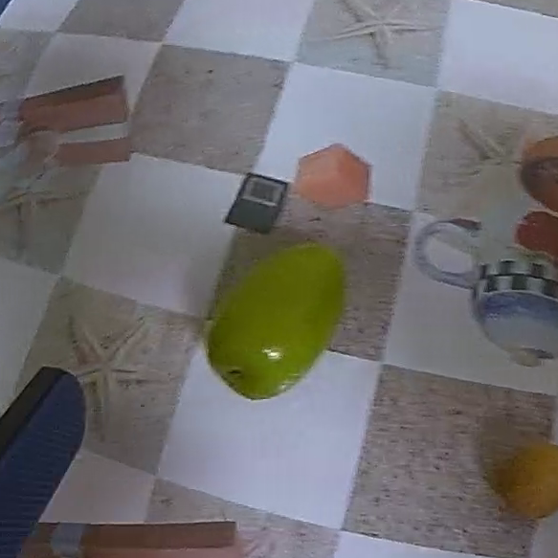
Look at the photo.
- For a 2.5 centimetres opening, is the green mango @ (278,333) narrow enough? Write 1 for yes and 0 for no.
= 0
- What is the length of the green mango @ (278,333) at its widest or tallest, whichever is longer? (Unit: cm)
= 5.6
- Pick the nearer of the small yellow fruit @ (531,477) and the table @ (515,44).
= small yellow fruit
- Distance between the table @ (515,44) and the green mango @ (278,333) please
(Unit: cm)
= 17.9
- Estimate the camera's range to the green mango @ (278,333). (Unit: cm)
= 17.6
